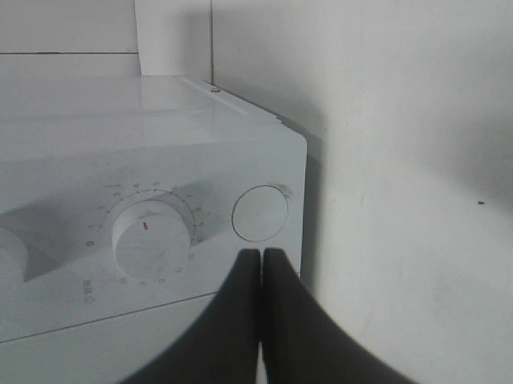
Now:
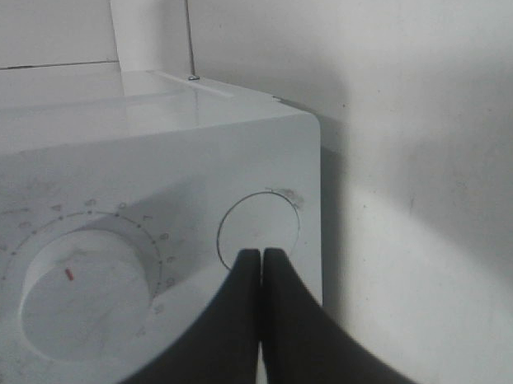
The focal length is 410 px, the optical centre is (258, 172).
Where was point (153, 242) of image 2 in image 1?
[191, 212]
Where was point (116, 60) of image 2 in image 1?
[136, 52]
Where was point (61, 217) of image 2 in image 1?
[138, 192]
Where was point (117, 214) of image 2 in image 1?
[171, 192]
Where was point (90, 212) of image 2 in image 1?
[155, 189]
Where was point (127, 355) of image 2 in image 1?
[168, 285]
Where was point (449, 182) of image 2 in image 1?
[382, 188]
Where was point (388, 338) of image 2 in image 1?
[342, 291]
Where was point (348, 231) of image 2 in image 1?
[322, 217]
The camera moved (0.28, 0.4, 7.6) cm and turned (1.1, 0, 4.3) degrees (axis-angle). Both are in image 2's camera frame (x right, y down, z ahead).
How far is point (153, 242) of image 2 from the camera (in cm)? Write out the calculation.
Same point in image 1: (191, 212)
Lens distortion: small
Without the rotation = (191, 212) rotated by (-1.1, 0, -4.3) degrees = (194, 225)
Shift in x = 194 - 153 = 41 px
Pixels from centre = 194 - 258 = -64 px
Depth = (focal length · move right - pixels from centre · move ahead) / shift = (410 · 0.28 - (-64) · 7.6) / 41 = (114.8 - (-486.4)) / 41 = 601.2 / 41 = 14.7 cm
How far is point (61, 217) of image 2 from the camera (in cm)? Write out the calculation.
Same point in image 1: (138, 192)
Lens distortion: small
Without the rotation = (138, 192) rotated by (-1.1, 0, -4.3) degrees = (140, 209)
Shift in x = 140 - 61 = 79 px
Pixels from centre = 140 - 258 = -118 px
Depth = (focal length · move right - pixels from centre · move ahead) / shift = (410 · 0.28 - (-118) · 7.6) / 79 = (114.8 - (-896.8)) / 79 = 1011.6 / 79 = 12.8 cm
